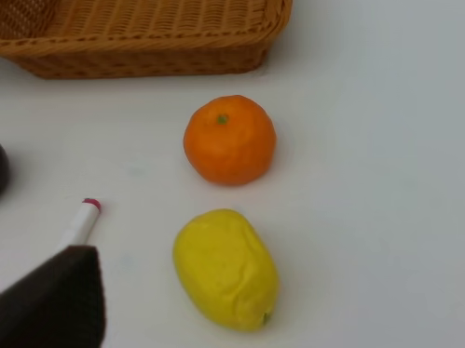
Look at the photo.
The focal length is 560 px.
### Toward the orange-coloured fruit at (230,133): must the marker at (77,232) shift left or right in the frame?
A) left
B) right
B

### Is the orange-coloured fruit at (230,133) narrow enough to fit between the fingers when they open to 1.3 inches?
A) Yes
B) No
B

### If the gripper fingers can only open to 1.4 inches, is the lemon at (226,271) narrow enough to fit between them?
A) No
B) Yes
A

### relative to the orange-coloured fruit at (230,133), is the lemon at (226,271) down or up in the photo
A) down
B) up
A

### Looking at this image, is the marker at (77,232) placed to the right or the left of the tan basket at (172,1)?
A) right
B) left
B

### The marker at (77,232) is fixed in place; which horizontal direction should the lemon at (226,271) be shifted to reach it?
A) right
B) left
B

